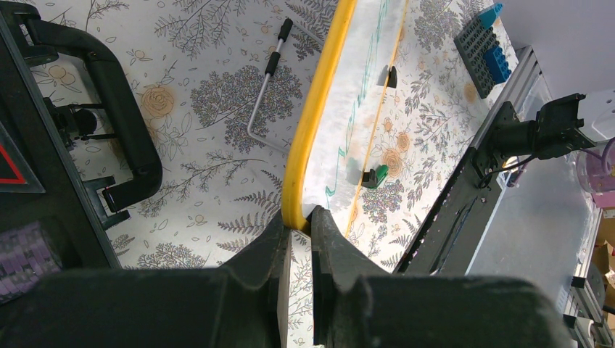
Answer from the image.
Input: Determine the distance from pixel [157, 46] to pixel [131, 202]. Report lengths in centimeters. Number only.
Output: 14.9
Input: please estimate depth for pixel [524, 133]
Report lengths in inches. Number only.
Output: 21.8
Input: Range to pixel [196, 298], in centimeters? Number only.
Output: 3.3
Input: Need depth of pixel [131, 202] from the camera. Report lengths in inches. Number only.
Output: 9.4
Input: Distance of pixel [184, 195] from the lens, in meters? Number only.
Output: 0.292
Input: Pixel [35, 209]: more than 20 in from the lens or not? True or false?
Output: False
